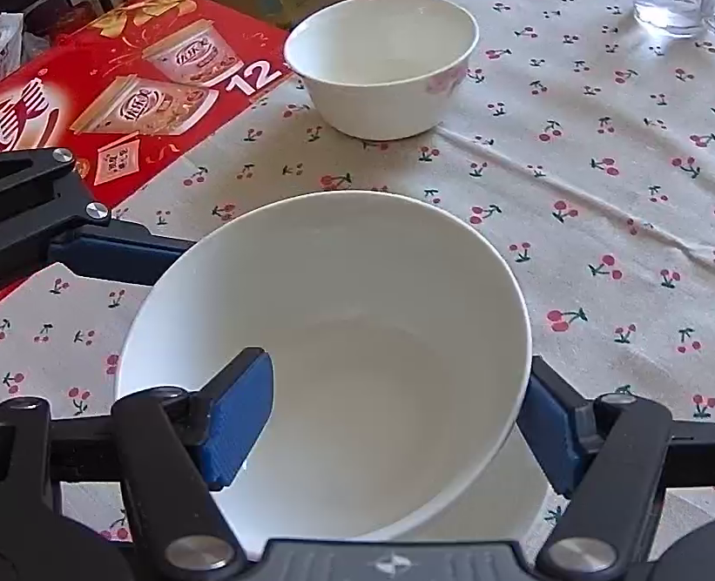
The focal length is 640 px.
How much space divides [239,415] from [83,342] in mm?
243

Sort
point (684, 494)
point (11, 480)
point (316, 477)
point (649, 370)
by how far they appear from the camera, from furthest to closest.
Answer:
point (649, 370) > point (684, 494) > point (316, 477) > point (11, 480)

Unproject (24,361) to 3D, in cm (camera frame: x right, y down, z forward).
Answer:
(-18.3, 4.3, 32.4)

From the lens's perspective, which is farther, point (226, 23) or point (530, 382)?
point (226, 23)

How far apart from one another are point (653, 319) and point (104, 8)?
1.37 meters

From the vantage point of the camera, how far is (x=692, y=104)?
356 mm

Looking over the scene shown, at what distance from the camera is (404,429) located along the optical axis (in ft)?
0.53

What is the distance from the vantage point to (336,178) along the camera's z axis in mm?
369

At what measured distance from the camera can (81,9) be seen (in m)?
1.27

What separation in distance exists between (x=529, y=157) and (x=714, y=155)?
0.363ft

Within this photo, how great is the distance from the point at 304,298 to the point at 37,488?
0.11m

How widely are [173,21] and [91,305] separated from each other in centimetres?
38.0

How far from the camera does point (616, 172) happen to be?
0.33m

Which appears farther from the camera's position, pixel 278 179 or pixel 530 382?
pixel 278 179

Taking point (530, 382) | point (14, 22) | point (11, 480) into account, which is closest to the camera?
point (11, 480)

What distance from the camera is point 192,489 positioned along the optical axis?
2.91 inches

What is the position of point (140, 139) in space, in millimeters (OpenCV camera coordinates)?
(-171, -115, 481)

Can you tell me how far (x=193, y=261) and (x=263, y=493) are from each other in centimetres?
6.3

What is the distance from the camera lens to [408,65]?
1.300 ft

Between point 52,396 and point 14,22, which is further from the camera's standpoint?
point 14,22

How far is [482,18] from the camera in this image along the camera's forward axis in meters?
0.45

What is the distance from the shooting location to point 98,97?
539 mm

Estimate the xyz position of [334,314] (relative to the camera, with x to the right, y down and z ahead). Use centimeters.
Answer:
(-0.6, 0.6, 17.8)
